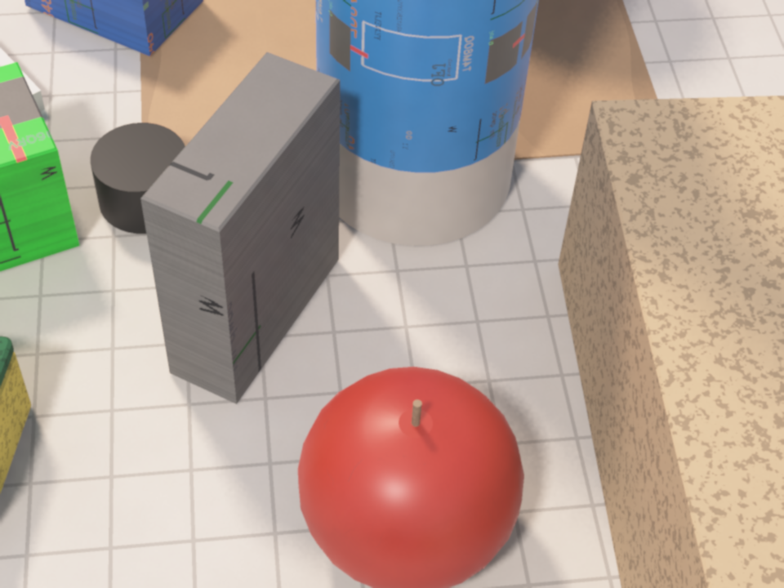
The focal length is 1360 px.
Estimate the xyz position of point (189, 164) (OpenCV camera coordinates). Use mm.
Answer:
(-61, -39, 408)

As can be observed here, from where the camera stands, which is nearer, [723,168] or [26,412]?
[723,168]

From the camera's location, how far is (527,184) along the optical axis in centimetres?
53.3

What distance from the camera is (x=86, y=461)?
449 millimetres

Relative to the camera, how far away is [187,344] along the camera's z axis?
450 mm

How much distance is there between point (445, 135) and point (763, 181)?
0.109 meters

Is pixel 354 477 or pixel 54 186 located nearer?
pixel 354 477

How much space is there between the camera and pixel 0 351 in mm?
428

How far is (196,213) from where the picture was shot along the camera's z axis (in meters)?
0.396

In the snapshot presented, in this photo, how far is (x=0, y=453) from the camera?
0.433m

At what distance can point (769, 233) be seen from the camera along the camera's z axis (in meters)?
0.407

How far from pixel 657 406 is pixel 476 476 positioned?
0.178ft

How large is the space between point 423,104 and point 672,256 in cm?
10.3

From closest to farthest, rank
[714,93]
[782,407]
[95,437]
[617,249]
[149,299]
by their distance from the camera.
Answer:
[782,407] → [617,249] → [95,437] → [149,299] → [714,93]

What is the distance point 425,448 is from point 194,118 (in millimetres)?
219

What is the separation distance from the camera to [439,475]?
0.381m

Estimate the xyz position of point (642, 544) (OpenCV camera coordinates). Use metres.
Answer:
(0.074, 0.074, 0.398)

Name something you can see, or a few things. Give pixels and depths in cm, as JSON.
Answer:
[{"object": "cylinder", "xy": [131, 170], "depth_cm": 49.7}]
